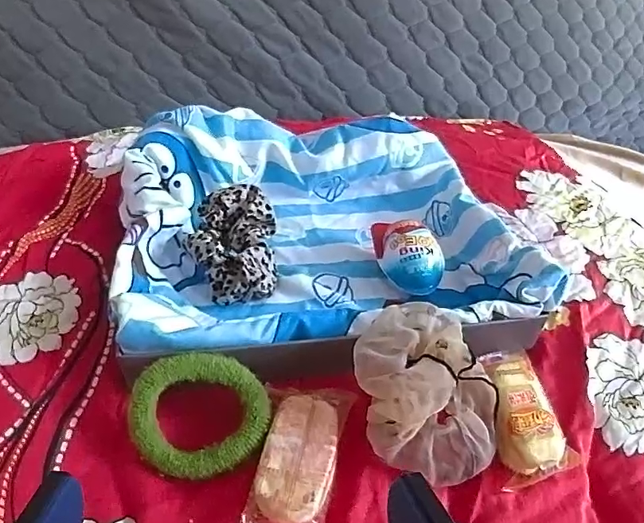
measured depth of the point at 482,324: 32.1 cm.
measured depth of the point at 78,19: 53.9 cm.
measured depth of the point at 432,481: 25.6 cm.
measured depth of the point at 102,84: 59.3 cm.
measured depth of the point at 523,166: 57.4 cm.
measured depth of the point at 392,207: 47.5 cm.
